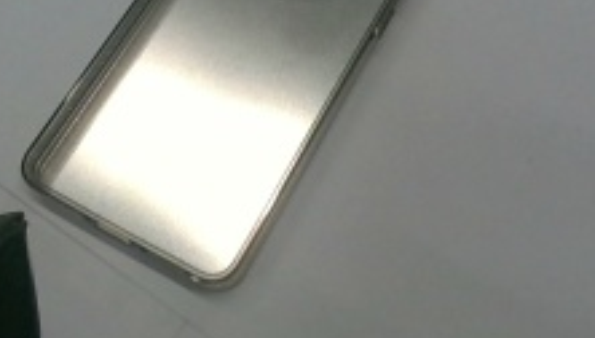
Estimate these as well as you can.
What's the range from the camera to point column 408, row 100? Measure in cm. 19.0cm.
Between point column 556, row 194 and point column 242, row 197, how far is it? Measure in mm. 93mm.
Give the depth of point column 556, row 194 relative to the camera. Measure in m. 0.176m.
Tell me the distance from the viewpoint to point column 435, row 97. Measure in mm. 190mm.
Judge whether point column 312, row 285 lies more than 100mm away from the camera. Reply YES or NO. YES.
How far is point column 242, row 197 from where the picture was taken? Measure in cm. 17.9cm.
